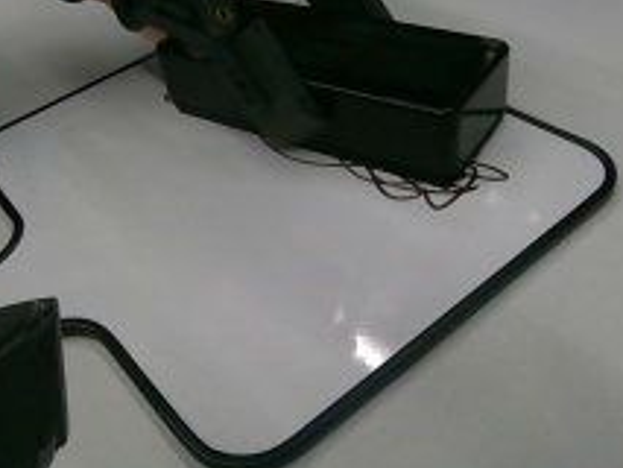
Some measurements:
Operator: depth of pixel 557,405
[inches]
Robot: 6.0 inches
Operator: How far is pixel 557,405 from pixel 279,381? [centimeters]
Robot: 7.0 centimeters
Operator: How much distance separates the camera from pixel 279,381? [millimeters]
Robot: 166 millimeters
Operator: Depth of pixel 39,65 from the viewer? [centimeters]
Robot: 31.3 centimeters
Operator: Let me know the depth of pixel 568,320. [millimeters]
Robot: 170 millimeters
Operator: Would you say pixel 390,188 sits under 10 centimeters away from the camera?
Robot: no
